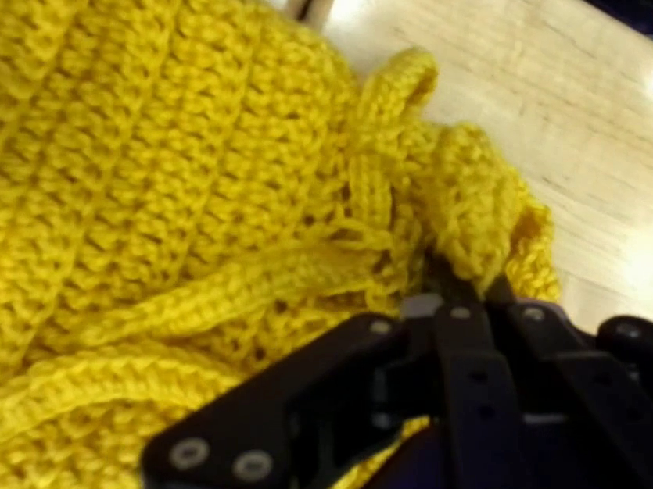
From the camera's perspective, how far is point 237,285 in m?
0.157

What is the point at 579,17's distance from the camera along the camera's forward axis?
0.210 metres

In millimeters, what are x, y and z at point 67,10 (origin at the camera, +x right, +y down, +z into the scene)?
(-68, -62, 155)

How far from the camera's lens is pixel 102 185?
0.157 meters

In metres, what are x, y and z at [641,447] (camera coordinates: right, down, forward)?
(0.044, 0.028, 0.078)

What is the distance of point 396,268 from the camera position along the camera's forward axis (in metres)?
0.165

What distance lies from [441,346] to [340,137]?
8.4cm

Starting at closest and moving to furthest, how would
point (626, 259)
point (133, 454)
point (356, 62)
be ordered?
1. point (133, 454)
2. point (356, 62)
3. point (626, 259)

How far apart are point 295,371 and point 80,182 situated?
8.6 cm

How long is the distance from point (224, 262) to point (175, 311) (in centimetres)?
2.0

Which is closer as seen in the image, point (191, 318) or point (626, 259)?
point (191, 318)

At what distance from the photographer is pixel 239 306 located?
0.517 feet

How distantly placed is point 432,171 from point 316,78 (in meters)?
0.045

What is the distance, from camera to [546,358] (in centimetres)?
10.6

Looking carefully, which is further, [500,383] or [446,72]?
[446,72]

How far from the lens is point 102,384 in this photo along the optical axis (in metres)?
0.149

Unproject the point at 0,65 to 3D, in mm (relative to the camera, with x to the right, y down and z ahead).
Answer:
(-83, -46, 151)

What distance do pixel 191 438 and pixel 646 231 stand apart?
0.649ft

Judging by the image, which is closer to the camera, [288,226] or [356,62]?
[288,226]

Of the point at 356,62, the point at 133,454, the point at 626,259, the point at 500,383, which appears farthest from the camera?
the point at 626,259

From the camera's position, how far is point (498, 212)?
15.5 cm

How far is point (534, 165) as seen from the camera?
20.7cm

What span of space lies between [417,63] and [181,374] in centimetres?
11.4
